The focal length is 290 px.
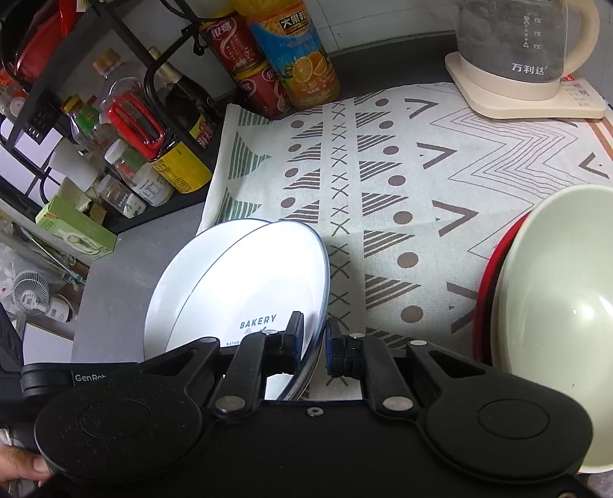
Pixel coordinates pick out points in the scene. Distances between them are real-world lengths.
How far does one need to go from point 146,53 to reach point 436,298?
1.216 feet

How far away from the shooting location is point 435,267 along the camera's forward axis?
0.720 ft

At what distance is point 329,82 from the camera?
0.349 metres

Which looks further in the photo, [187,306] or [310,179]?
[310,179]

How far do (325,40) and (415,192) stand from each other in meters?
0.299

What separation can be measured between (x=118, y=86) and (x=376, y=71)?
35.5cm

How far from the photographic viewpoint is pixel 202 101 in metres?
0.358

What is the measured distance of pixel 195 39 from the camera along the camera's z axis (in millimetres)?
289

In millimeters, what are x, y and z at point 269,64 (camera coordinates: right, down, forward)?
(-65, -272, 343)

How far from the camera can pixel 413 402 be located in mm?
56

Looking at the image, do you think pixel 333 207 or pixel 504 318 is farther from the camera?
pixel 333 207

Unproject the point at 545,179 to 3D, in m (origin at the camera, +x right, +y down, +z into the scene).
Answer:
(0.228, -0.072, 0.206)

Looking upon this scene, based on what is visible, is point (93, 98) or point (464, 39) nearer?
point (464, 39)

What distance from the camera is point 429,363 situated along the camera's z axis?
0.071m

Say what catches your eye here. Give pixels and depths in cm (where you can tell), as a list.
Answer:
- pale green bowl (555, 307): 15.2 cm
- red bowl (486, 276): 13.2 cm
- patterned cloth (402, 184): 26.6 cm
- large plate (172, 268)

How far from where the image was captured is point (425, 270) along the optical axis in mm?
222

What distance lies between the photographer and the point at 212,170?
1.065ft

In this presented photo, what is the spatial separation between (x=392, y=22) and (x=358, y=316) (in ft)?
1.372
